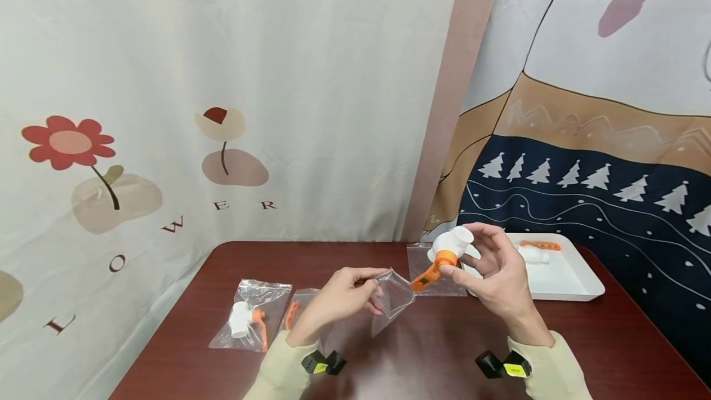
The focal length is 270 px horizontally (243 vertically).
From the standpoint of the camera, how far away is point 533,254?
24.03 inches

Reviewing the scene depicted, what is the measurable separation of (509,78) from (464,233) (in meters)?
0.31

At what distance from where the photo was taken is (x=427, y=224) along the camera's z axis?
2.228 feet

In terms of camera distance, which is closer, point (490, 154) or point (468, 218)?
point (490, 154)

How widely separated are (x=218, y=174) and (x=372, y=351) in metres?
0.52

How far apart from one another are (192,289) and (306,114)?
52.2 cm

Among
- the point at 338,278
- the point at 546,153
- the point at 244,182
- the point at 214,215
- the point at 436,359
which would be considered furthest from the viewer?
the point at 214,215

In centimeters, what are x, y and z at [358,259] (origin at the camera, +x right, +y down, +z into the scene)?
(1.0, 17.3, 69.5)

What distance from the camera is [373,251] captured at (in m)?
0.72

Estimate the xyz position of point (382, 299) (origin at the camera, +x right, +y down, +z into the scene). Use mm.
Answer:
(46, 185, 443)

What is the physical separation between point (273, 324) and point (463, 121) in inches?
22.98

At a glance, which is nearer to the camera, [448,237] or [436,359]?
[448,237]

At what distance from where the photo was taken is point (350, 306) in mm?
370

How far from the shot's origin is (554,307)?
52.1 centimetres

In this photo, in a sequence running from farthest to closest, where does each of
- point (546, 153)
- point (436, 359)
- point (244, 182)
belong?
point (244, 182), point (546, 153), point (436, 359)

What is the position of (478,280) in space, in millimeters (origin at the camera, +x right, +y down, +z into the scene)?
(149, 109, 318)

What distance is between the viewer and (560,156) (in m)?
0.53

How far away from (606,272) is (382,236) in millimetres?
530

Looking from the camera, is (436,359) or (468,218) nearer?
(436,359)

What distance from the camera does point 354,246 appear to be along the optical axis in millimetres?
733

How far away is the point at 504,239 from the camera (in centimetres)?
34.6

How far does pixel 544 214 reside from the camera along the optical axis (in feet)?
2.08

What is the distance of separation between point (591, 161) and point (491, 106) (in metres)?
0.27
